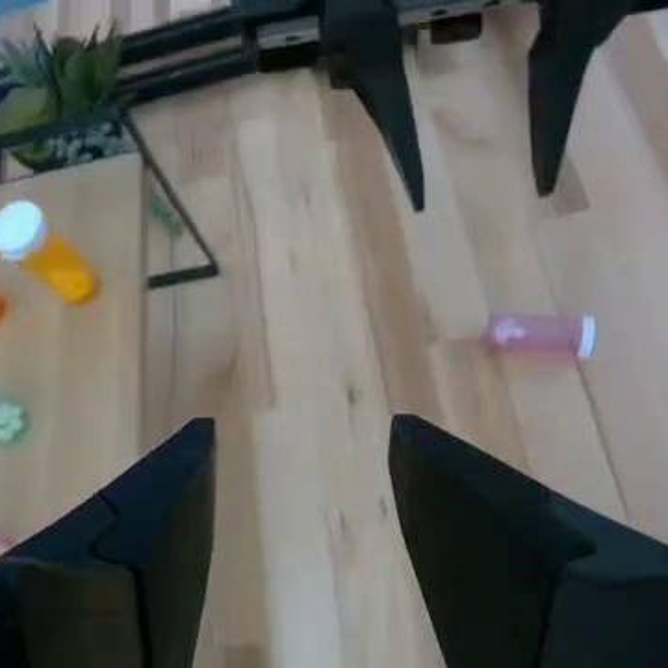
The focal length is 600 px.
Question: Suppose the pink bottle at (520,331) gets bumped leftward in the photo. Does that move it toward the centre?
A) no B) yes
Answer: B

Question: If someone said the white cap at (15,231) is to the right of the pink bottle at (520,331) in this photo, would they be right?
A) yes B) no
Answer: B

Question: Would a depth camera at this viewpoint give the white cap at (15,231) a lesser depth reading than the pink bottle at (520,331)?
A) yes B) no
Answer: A

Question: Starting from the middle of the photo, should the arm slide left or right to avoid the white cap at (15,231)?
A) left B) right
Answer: B

